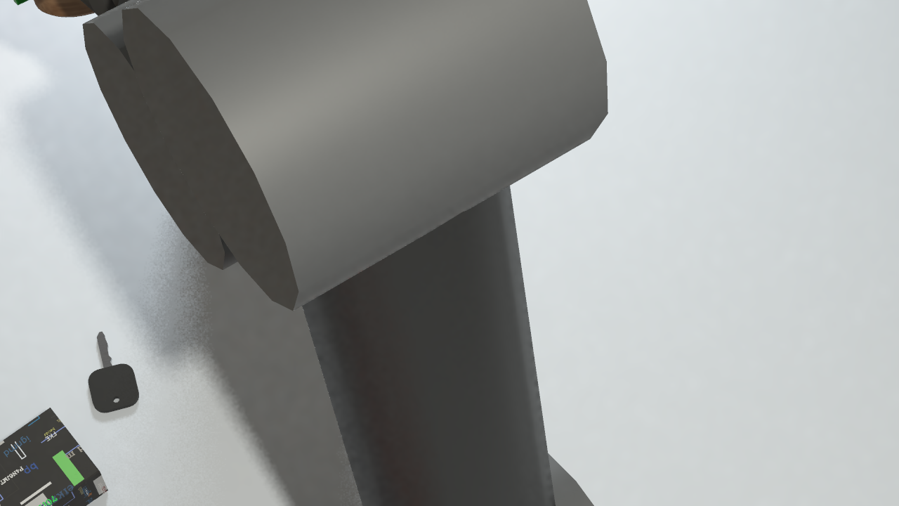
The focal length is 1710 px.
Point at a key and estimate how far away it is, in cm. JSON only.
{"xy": [112, 383], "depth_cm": 101.7}
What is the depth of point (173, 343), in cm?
103.4
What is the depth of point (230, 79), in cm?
48.9
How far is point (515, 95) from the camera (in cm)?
51.9
